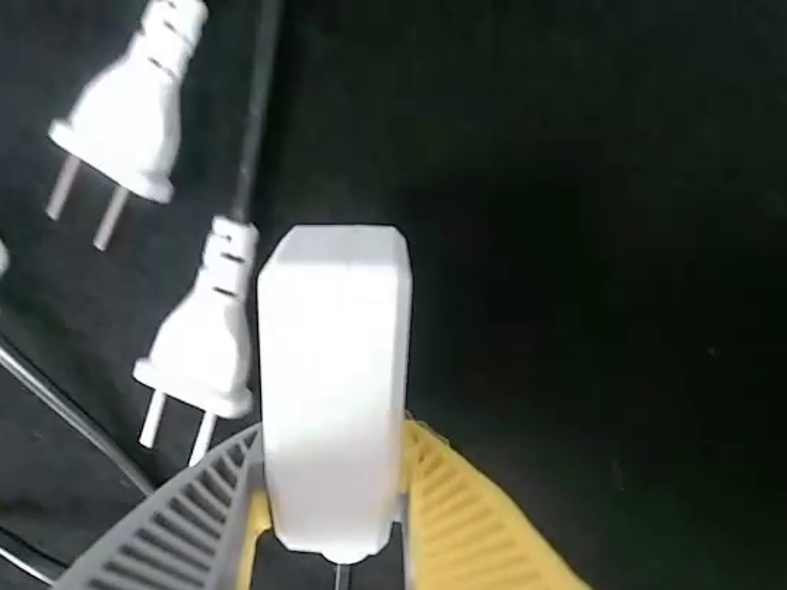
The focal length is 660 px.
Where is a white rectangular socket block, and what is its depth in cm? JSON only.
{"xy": [335, 284], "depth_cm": 9.4}
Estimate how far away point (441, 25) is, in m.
0.13
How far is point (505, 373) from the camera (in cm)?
13.6
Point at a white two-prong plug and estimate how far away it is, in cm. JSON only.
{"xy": [120, 130], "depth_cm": 14.1}
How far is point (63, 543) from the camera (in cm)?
17.9
